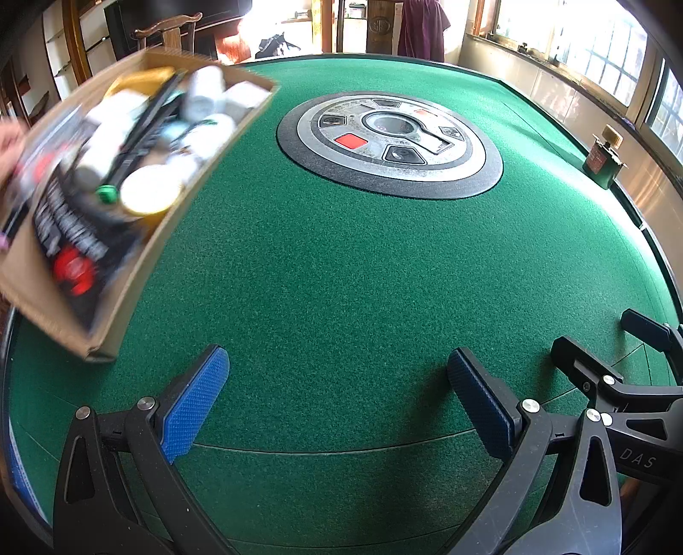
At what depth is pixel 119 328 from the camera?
104 millimetres

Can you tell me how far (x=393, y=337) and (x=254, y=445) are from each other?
79 mm

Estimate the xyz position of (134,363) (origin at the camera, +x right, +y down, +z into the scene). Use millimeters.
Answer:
(-111, 46, 106)

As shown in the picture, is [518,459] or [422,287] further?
[422,287]

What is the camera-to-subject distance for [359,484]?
0.083 meters

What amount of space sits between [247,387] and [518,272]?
0.537 feet

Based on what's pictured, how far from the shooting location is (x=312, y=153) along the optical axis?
19.2 cm

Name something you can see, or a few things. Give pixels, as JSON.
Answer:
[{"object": "cardboard box", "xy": [128, 273]}]

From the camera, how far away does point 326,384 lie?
0.106m

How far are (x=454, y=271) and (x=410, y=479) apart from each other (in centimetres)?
10.8

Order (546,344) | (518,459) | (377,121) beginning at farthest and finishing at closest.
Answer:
(377,121)
(546,344)
(518,459)

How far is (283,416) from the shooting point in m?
0.098

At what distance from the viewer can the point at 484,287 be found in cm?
13.0

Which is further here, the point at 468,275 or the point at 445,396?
the point at 468,275

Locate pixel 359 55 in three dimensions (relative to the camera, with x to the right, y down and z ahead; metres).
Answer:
(0.048, -0.501, 0.432)

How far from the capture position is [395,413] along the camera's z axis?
0.099 m

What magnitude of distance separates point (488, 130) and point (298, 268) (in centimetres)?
28.8

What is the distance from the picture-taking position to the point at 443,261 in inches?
5.48
